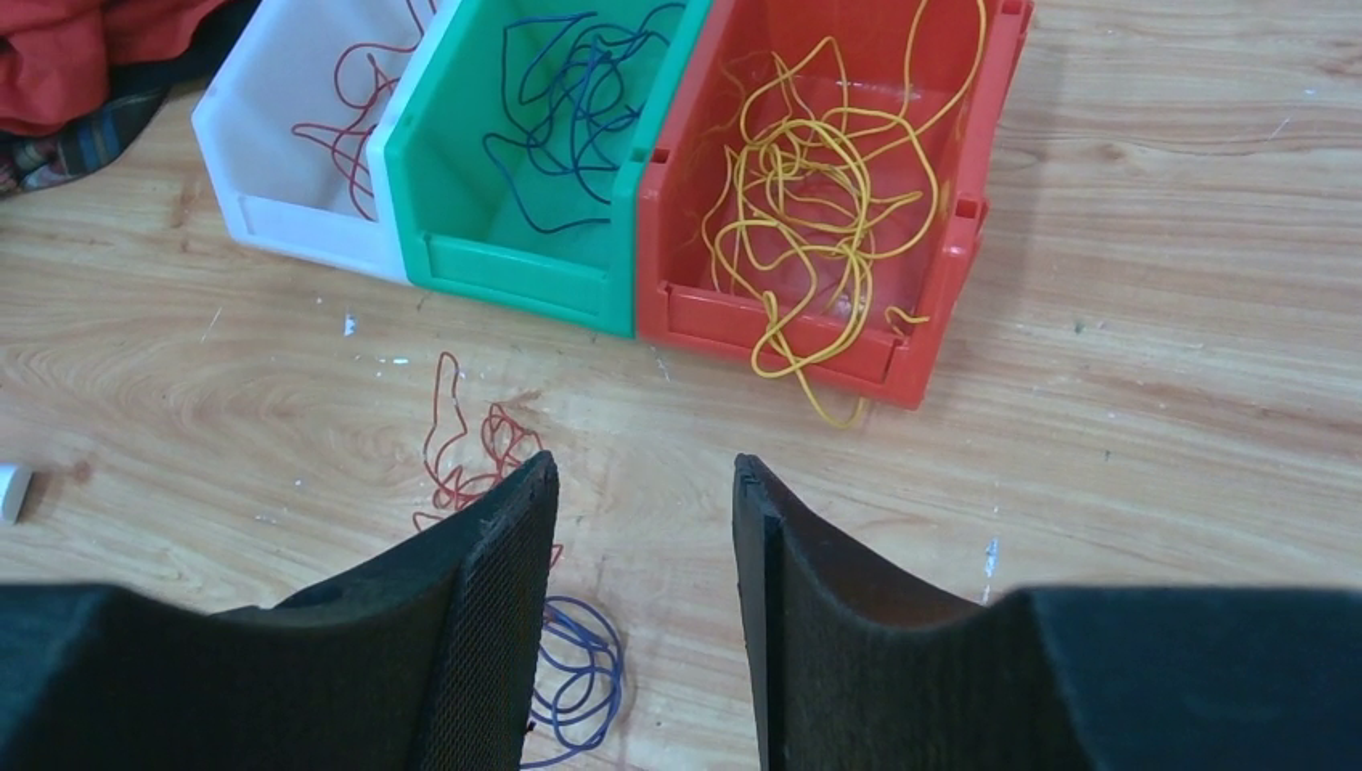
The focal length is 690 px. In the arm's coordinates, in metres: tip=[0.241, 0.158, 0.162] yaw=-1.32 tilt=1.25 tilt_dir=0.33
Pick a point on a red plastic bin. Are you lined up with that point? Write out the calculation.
Red plastic bin: pixel (702, 320)
Where the gripper would land if lowered straight down: (740, 560)
Error right in the picture: about -0.007 m
Error up in the picture: about 0.091 m
Picture right, in the arm's axes = (cos(yaw), sin(yaw)) = (cos(-1.32), sin(-1.32)) = (0.248, -0.969)
Picture up, in the arm's axes = (-sin(yaw), cos(yaw)) = (0.969, 0.248)
Move = error right * picture right + error up * picture up = -0.007 * (0.248, -0.969) + 0.091 * (0.969, 0.248) = (0.086, 0.029) m
New position = tip + move = (0.241, 0.158) + (0.086, 0.029) = (0.327, 0.187) m
Distance to move = sqrt(0.086^2 + 0.029^2) = 0.091 m
Lined up (within 0.02 m)? 0.091 >= 0.02, so no
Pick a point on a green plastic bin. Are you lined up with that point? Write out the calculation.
Green plastic bin: pixel (474, 252)
Where the gripper would land if lowered straight down: (740, 560)
Error right in the picture: about -0.111 m
Error up in the picture: about 0.132 m
Picture right, in the arm's axes = (cos(yaw), sin(yaw)) = (cos(-1.32), sin(-1.32)) = (0.248, -0.969)
Picture up, in the arm's axes = (-sin(yaw), cos(yaw)) = (0.969, 0.248)
Move = error right * picture right + error up * picture up = -0.111 * (0.248, -0.969) + 0.132 * (0.969, 0.248) = (0.100, 0.140) m
New position = tip + move = (0.241, 0.158) + (0.100, 0.140) = (0.341, 0.298) m
Distance to move = sqrt(0.100^2 + 0.140^2) = 0.172 m
Lined up (within 0.02 m)? 0.172 >= 0.02, so no
